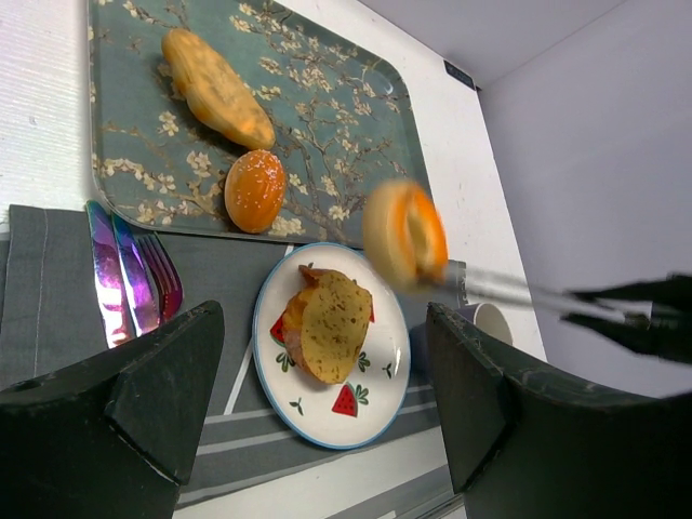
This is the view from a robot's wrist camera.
<question>how far is the spot at (624, 199) from the spot at (673, 29) in real life
Give it in centimetres.</question>
<answer>In the real scene, the spot at (673, 29) and the spot at (624, 199) are separated by 28.9 centimeters, point to point.</answer>
<question>Can you tell how far the spot at (624, 199) is from the camera, in centimetres?</question>
<answer>The spot at (624, 199) appears at a camera distance of 74.8 centimeters.</answer>
<question>At what distance from the camera does the spot at (456, 478) appear, in centimetres?</question>
<answer>Measured from the camera, the spot at (456, 478) is 11.2 centimeters away.</answer>
<question>distance from the spot at (96, 420) to the spot at (292, 265), in centimetres?</question>
<answer>The real-world distance between the spot at (96, 420) and the spot at (292, 265) is approximately 35.3 centimeters.</answer>
